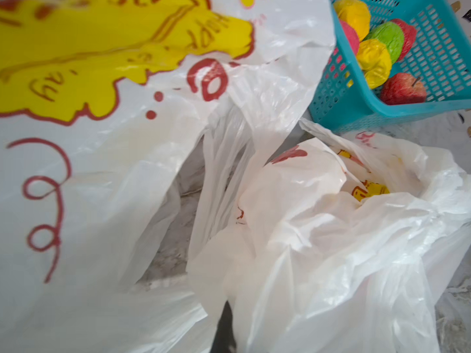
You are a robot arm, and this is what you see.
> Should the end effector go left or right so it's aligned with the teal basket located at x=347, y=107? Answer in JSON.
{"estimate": "right"}
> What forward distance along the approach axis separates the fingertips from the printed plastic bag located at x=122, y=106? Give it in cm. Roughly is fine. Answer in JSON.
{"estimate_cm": 4}
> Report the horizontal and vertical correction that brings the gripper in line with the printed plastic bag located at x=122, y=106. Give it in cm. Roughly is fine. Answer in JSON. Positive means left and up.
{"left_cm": 5, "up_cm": 7}
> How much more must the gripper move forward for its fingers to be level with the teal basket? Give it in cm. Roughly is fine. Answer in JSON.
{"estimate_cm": 21}
